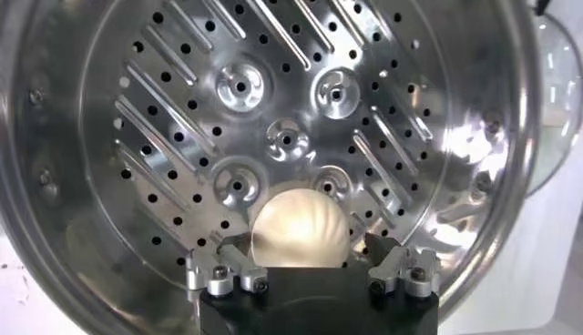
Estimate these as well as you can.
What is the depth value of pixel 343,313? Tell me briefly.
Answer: It's roughly 5.1 inches from the lens.
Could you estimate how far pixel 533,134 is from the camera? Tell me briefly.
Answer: It's about 7.3 inches away.
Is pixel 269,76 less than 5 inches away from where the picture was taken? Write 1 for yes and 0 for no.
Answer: 0
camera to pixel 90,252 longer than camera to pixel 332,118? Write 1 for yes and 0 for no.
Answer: 0
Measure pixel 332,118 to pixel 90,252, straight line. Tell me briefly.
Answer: Roughly 7.3 inches.
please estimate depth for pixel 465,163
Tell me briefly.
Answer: That's 9.3 inches.
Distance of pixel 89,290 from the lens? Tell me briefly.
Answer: The depth is 6.3 inches.
